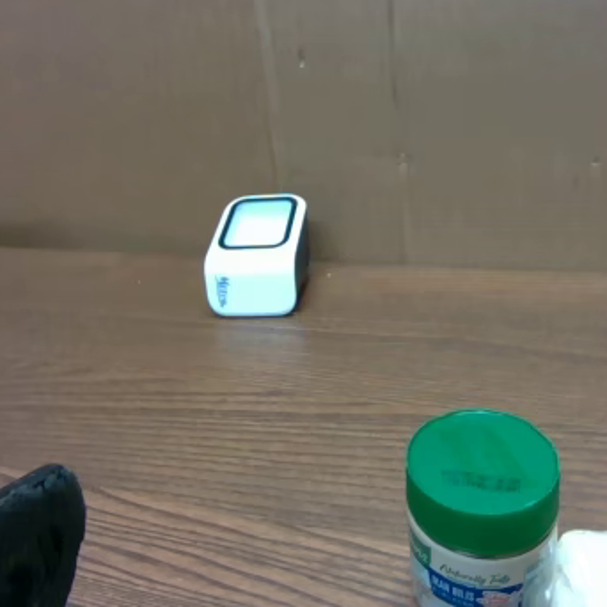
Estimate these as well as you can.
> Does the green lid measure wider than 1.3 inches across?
Yes.
